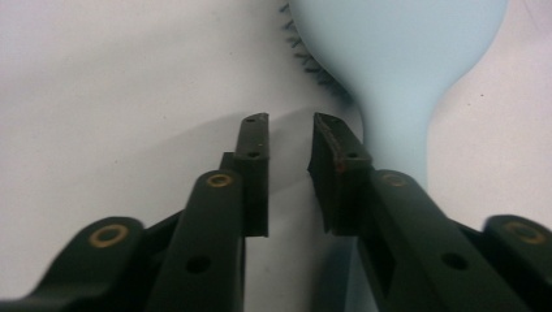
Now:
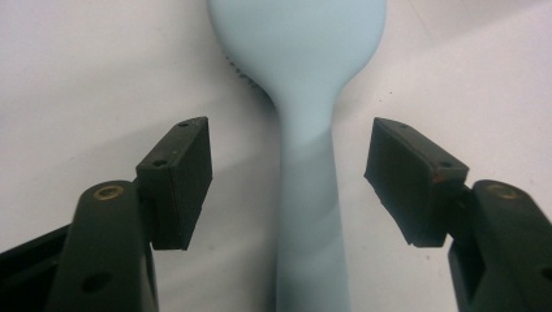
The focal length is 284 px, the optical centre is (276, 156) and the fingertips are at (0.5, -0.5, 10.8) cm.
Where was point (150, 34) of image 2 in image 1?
[203, 19]
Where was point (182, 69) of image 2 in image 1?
[240, 60]
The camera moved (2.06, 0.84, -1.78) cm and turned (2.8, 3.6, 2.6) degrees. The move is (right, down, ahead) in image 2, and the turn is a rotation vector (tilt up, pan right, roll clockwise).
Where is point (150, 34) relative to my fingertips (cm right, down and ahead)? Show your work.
In image 1: (203, 19)
Lens distortion: small
With the camera's turn undone = (203, 19) rotated by (-2.8, -3.6, -2.6) degrees = (180, 37)
Shift in x = 180 - 150 = 30 px
Pixels from centre = 180 - 276 = -96 px
Depth = (focal length * move right - pixels from centre * move ahead) / shift = (284 * 2.06 - (-96) * (-1.78)) / 30 = (585.04 - 170.88) / 30 = 414.16 / 30 = 13.8 cm
Right of the camera = (x - centre x) * depth / focal length = (150 - 276) * 13.8 / 284 = -6.1 cm
Down from the camera = (y - centre y) * depth / focal length = (34 - 156) * 13.8 / 284 = -5.9 cm
From the fingertips = (right, down, depth) - fingertips = (-6.1, -5.9, 13.8) - (0.5, -0.5, 10.8) = (-6.6, -5.4, 3.0) cm
Between the fingers? no
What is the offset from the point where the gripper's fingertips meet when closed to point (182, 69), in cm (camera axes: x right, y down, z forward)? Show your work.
In image 1: (240, 60)
Lens distortion: small
With the camera's turn undone = (240, 60) rotated by (-2.8, -3.6, -2.6) degrees = (218, 76)
Shift in x = 218 - 182 = 36 px
Pixels from centre = 218 - 276 = -58 px
Depth = (focal length * move right - pixels from centre * move ahead) / shift = (284 * 2.06 - (-58) * (-1.78)) / 36 = (585.04 - 103.24) / 36 = 481.8 / 36 = 13.4 cm
Right of the camera = (x - centre x) * depth / focal length = (182 - 276) * 13.4 / 284 = -4.4 cm
Down from the camera = (y - centre y) * depth / focal length = (69 - 156) * 13.4 / 284 = -4.1 cm
From the fingertips = (right, down, depth) - fingertips = (-4.4, -4.1, 13.4) - (0.5, -0.5, 10.8) = (-4.9, -3.6, 2.6) cm
Between the fingers? no
